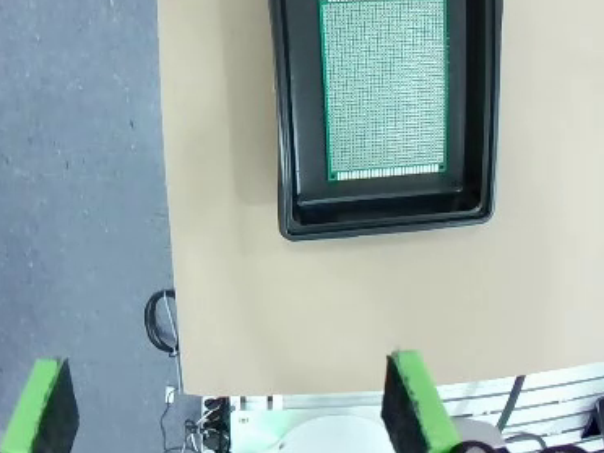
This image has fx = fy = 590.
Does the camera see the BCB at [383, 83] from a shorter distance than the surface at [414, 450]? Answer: no
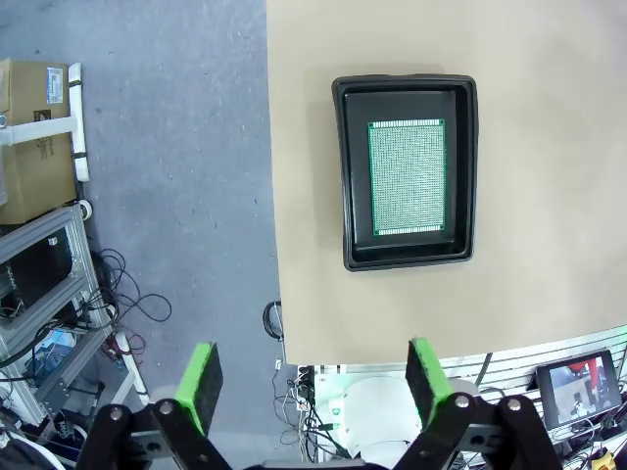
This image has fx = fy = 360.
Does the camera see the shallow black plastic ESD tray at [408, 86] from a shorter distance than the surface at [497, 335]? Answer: yes
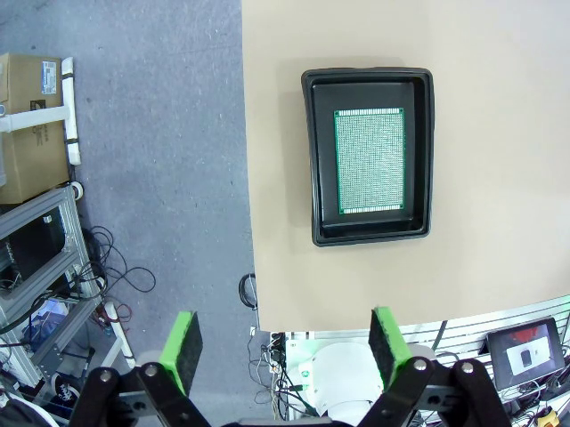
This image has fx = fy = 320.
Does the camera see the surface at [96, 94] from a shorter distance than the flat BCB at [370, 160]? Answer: no
